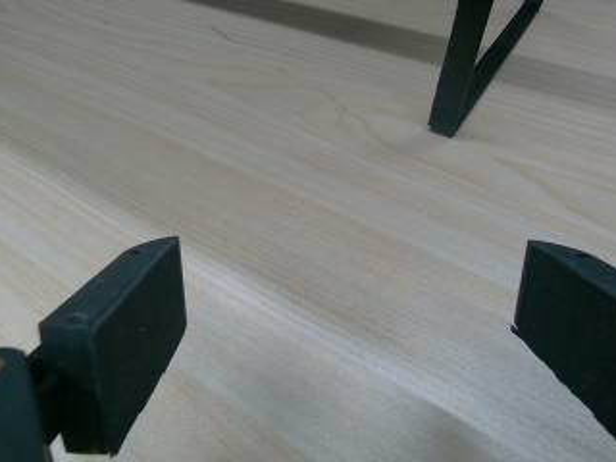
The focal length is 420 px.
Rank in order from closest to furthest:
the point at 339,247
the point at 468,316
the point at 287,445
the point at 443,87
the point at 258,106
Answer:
the point at 287,445 → the point at 468,316 → the point at 339,247 → the point at 443,87 → the point at 258,106

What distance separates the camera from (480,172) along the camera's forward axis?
23.8 cm

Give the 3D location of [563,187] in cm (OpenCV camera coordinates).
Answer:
(14.1, -2.4, 22.9)

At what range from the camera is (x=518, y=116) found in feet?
0.92

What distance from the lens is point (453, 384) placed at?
0.15 meters

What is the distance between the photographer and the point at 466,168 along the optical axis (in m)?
0.24

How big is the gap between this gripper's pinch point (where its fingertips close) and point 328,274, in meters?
0.07

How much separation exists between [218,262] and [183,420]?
0.07m

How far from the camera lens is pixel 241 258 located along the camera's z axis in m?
0.19

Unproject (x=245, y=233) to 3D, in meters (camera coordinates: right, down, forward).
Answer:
(-0.030, 0.001, 0.201)

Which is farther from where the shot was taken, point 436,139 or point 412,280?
point 436,139

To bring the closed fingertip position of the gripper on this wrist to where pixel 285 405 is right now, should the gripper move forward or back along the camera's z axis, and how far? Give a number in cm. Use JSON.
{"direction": "forward", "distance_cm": 3.2}

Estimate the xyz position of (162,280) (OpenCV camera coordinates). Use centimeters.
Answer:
(-2.9, 1.0, 8.5)

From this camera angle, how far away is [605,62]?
34.7cm

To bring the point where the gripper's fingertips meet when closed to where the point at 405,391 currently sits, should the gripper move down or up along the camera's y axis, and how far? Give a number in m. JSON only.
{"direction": "down", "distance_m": 0.051}

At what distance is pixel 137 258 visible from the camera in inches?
3.24

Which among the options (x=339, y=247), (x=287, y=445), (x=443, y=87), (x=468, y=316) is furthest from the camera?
(x=443, y=87)

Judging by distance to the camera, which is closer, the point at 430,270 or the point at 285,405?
the point at 285,405

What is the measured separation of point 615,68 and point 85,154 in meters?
0.40

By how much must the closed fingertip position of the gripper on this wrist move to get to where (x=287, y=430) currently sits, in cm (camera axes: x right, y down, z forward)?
(-1.6, 5.9, 2.6)

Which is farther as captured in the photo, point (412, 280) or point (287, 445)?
point (412, 280)

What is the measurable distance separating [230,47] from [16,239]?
236 millimetres

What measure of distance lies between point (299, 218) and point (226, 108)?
0.383ft

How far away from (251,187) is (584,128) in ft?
0.73

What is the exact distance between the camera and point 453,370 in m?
0.15

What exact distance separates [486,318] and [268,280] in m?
0.09

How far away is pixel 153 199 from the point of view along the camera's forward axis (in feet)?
0.71
